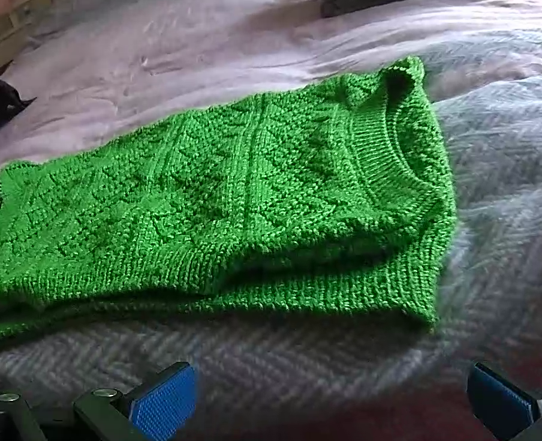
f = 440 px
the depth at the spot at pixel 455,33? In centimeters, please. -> It's roughly 43.6cm from the lens.
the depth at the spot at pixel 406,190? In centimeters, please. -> It's roughly 21.5cm from the lens.
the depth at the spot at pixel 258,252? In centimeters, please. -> It's roughly 19.4cm from the lens.
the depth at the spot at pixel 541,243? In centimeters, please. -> It's roughly 18.5cm from the lens.
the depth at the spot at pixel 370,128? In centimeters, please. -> It's roughly 28.0cm from the lens.
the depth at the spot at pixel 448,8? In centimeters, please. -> It's roughly 53.4cm from the lens.
